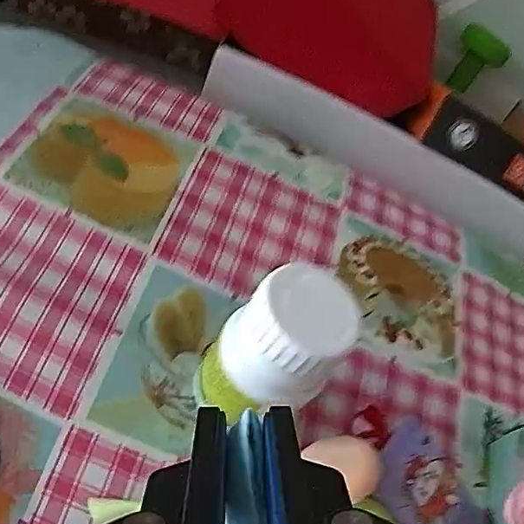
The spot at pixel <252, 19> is 0.061 m above the work surface.
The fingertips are 0.155 m off the work surface.
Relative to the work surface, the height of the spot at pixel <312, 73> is 0.039 m.
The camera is 0.275 m above the work surface.
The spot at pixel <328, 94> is 0.028 m above the work surface.
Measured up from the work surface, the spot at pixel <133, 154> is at 0.000 m.
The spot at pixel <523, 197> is 0.035 m above the work surface.
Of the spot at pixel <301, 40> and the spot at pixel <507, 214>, the spot at pixel <301, 40> is higher.
